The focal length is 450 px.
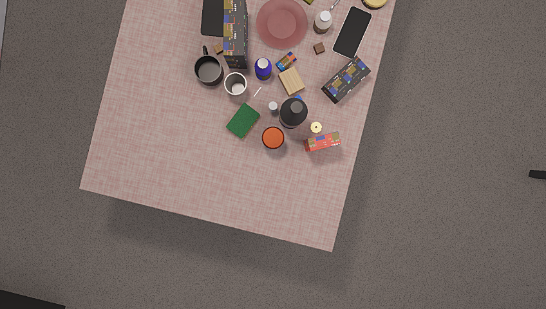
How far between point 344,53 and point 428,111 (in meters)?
1.08

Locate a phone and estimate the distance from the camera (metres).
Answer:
(351, 32), 1.409 metres

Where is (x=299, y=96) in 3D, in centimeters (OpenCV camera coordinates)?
(8.2, -18.3, 140.4)

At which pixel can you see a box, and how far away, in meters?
(346, 80), 1.341 meters

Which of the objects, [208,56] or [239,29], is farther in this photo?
[208,56]

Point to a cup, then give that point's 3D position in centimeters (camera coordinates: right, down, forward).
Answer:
(235,84), at (-11.7, -22.3, 141.0)

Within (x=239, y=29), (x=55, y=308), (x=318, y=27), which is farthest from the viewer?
(x=55, y=308)

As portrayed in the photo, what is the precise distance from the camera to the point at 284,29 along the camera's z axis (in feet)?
4.63

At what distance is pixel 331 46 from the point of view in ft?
4.65

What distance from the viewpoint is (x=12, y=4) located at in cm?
229.2

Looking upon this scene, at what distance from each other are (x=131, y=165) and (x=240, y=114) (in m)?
0.38

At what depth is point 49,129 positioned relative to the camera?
2.30 metres

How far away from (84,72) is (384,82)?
154.9 centimetres

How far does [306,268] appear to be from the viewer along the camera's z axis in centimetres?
231.2

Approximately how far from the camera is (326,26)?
52.22 inches

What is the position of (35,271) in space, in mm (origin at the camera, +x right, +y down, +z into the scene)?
(-1225, 601, 2298)

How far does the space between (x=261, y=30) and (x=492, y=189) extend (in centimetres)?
159.9

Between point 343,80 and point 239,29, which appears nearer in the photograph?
point 239,29

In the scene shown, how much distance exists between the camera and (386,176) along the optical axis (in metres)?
2.31

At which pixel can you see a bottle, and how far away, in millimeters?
[322, 23], 1315 millimeters

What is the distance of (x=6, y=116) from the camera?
2294 mm
